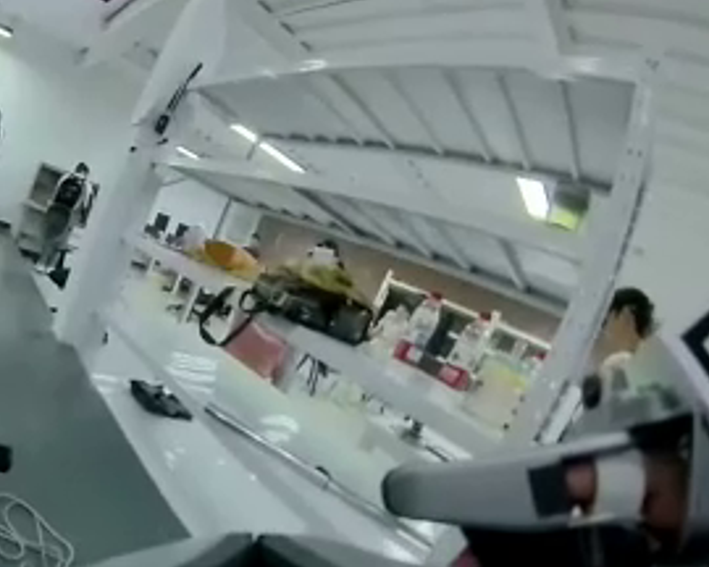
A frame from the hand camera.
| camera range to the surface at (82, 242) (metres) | 1.87 |
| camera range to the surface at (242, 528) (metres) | 1.31 |
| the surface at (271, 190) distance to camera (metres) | 1.58 |
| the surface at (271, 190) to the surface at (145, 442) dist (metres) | 1.25 |
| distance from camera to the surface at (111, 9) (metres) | 3.17 |
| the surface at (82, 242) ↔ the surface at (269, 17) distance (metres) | 2.16 |
